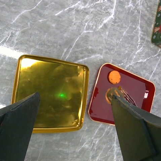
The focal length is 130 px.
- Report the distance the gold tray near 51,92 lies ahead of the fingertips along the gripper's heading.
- Roughly 10.4cm.
